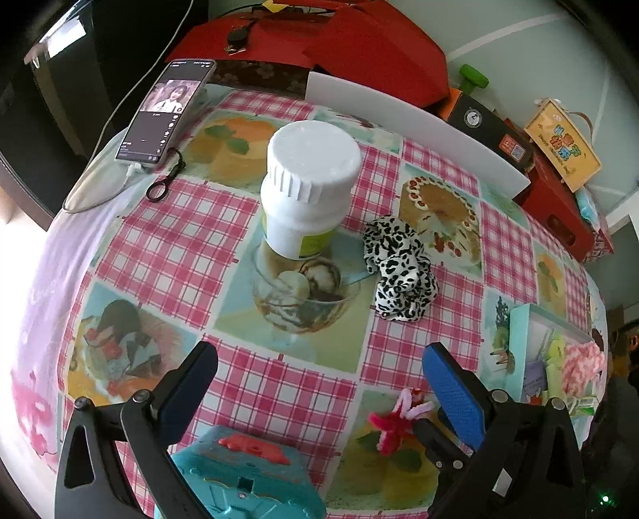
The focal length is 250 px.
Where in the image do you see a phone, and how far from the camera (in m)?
(168, 108), 0.195 m

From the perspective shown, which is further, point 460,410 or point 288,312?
point 288,312

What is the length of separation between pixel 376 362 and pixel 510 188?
1.261 ft

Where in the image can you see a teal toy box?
[240, 483]

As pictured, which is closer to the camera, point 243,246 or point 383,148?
point 243,246

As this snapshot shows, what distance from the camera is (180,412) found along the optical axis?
6.8 cm

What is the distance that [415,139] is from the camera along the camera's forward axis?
31.0cm

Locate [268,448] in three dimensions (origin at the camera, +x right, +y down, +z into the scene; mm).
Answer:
(-31, 108, 123)

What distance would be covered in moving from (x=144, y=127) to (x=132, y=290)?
0.632 feet

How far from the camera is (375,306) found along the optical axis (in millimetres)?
185

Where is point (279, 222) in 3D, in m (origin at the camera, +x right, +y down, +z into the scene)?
(-0.023, -0.031, 0.143)

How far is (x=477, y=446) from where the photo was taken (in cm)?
5.2

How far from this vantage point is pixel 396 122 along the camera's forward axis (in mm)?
299

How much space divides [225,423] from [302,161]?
0.179 meters

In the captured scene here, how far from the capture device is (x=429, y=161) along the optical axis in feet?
0.881

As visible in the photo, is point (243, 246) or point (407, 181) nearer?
point (243, 246)

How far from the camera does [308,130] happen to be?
116 millimetres

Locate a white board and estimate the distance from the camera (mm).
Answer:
(419,120), 283 mm

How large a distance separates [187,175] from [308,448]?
0.267 m

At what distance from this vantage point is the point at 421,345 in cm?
19.0
